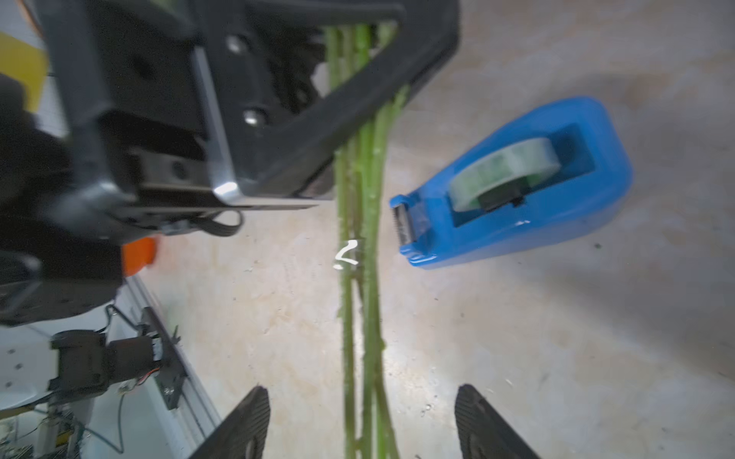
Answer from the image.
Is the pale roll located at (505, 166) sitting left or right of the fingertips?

Right.

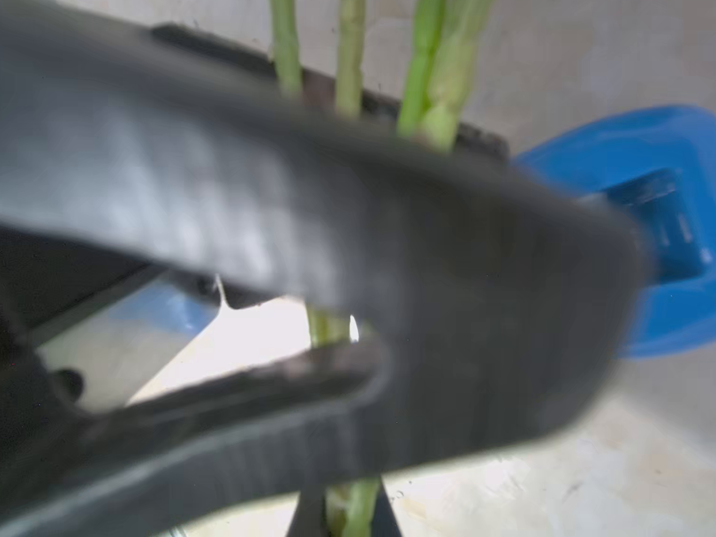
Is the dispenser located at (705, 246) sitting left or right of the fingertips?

Right.

